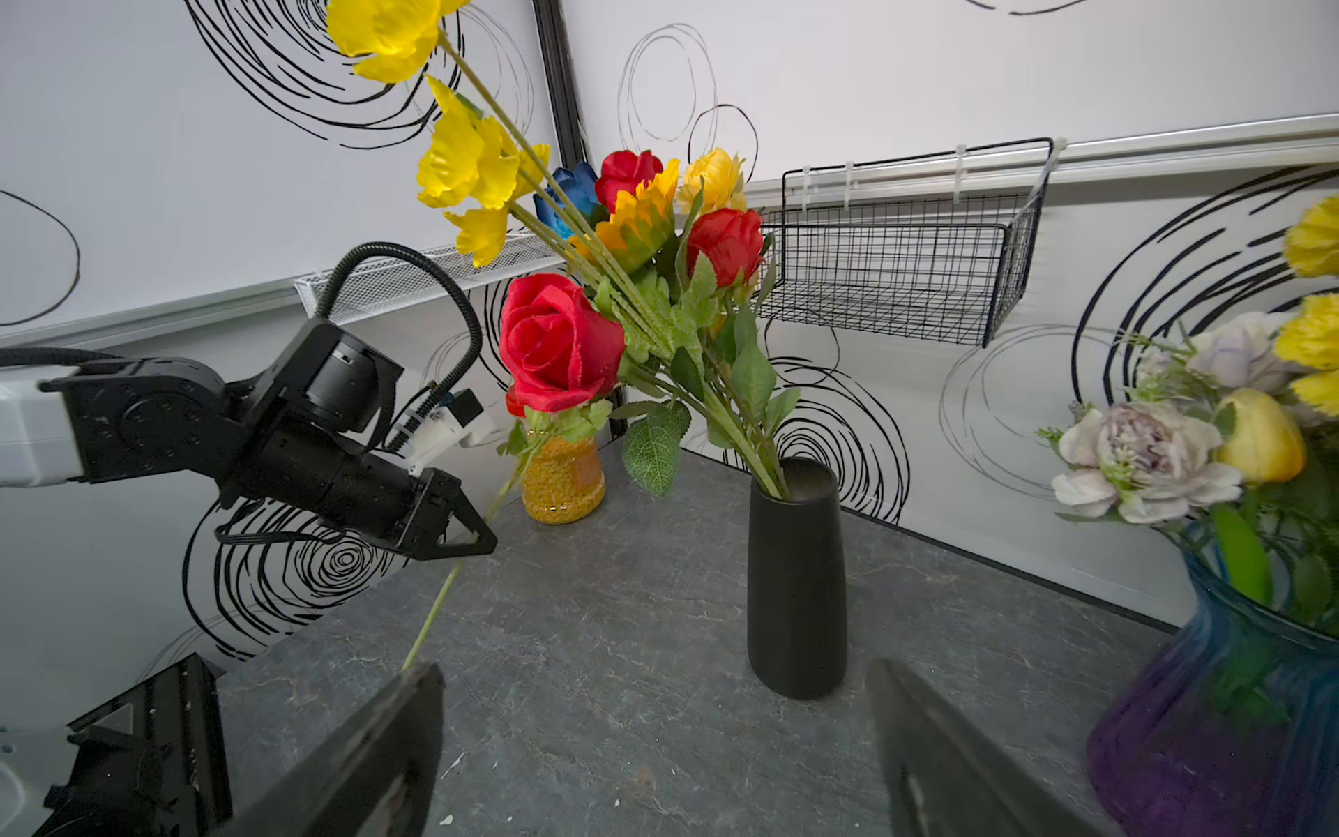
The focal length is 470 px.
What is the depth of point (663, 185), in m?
0.30
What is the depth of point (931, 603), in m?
0.53
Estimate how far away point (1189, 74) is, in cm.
36.2
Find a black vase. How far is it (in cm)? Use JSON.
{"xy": [797, 565], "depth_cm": 38.5}
